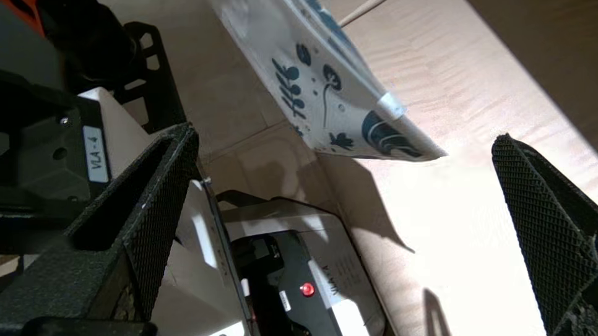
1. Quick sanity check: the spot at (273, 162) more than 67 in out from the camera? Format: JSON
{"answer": false}
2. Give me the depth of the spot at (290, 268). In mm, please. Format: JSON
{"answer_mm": 881}
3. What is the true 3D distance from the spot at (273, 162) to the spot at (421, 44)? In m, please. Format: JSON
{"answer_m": 0.985}
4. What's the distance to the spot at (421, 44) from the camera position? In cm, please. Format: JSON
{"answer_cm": 40.7}
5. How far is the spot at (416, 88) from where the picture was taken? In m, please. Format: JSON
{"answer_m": 0.387}
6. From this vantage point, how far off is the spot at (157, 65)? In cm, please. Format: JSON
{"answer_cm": 63.9}
